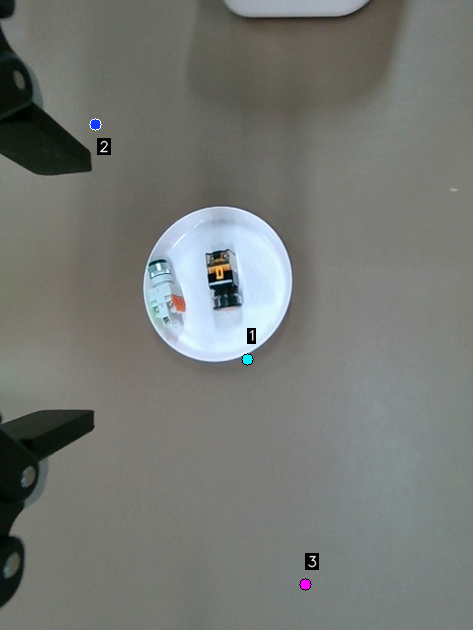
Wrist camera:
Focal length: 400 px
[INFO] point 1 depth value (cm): 47.3
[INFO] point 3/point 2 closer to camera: point 3
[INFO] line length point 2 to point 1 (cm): 39.2
